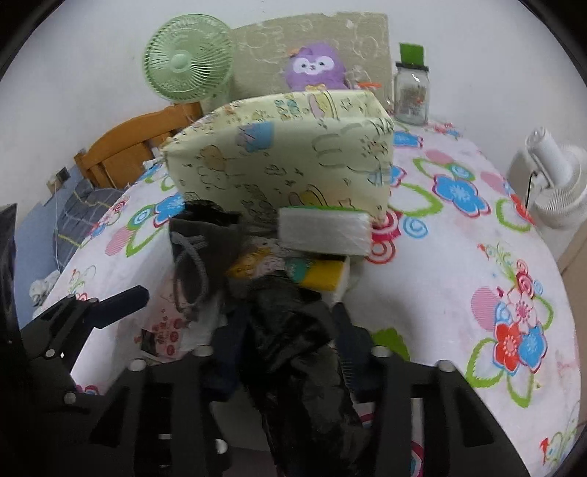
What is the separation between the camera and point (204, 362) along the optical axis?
0.07m

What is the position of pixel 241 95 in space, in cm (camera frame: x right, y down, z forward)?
(-14.6, -45.4, 53.3)

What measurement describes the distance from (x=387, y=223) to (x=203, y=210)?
0.16 metres

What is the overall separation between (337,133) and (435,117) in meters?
0.52

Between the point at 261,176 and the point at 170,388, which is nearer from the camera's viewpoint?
the point at 170,388

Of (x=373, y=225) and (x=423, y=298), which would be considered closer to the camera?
(x=423, y=298)

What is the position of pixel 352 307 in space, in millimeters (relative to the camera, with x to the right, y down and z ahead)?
(42, 39, 149)

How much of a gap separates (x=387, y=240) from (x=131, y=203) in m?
0.41

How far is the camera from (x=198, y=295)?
5.33 inches

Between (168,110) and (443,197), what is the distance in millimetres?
772

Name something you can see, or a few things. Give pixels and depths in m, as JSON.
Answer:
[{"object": "crumpled black plastic bag", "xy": [294, 352], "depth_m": 0.087}]

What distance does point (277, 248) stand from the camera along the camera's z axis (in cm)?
15.0

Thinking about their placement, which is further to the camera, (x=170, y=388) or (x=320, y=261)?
(x=320, y=261)

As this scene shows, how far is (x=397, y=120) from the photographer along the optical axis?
397mm

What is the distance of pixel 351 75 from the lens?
433 mm

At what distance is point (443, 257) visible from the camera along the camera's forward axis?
0.16 meters

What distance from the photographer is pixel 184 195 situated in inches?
8.11

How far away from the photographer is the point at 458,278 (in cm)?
14.5
